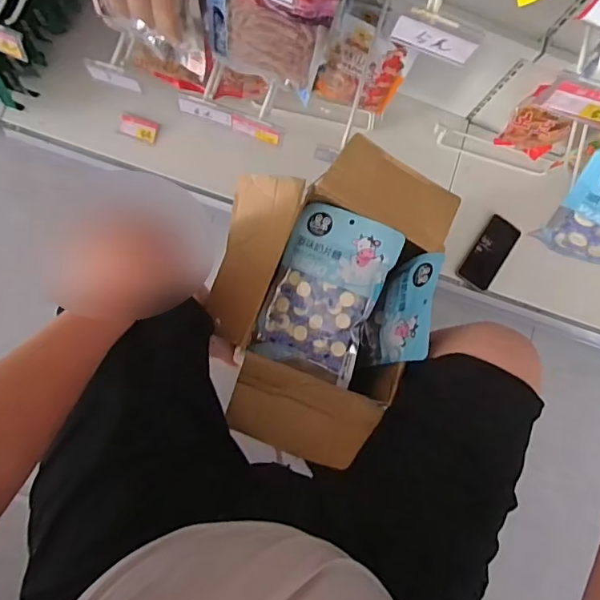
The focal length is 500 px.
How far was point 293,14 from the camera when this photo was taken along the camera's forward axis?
0.520 meters

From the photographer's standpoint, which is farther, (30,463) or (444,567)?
(444,567)

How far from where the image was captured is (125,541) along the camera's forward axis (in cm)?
50.1

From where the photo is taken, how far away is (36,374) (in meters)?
0.411

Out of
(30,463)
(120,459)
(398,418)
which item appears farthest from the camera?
(398,418)

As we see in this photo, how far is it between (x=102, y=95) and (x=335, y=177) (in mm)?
596

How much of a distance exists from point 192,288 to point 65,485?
0.236 metres

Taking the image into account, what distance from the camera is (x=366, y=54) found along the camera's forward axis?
33.11 inches

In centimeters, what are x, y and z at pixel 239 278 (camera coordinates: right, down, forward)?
(-8.3, -3.0, 70.4)

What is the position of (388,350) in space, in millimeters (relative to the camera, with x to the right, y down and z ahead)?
(129, 73, 726)

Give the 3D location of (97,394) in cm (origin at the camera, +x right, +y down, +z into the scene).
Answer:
(-20.5, 9.6, 52.5)

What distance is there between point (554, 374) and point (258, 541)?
0.954 metres

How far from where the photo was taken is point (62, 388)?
1.411 ft

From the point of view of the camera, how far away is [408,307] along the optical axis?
716 millimetres

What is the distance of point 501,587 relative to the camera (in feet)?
3.660

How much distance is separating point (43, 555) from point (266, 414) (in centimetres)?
27.3

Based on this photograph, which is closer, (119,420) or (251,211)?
(119,420)

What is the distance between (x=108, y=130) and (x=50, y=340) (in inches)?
30.48

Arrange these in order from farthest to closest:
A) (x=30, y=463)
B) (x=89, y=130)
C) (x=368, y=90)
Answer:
(x=89, y=130) > (x=368, y=90) > (x=30, y=463)

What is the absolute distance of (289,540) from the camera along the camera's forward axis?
0.465 metres

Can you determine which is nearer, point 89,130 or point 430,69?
point 430,69

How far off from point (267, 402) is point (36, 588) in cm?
29.9

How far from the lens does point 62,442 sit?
52.1 cm
